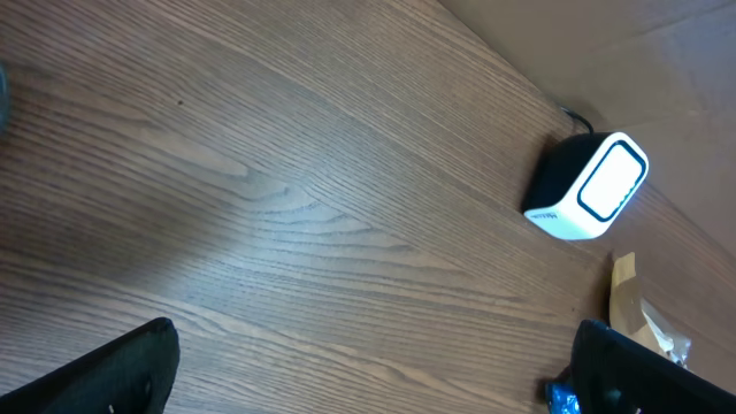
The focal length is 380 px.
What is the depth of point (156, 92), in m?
0.29
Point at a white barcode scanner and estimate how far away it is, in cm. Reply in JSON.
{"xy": [593, 167], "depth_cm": 41.1}
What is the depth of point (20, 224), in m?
0.26
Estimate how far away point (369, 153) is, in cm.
37.4
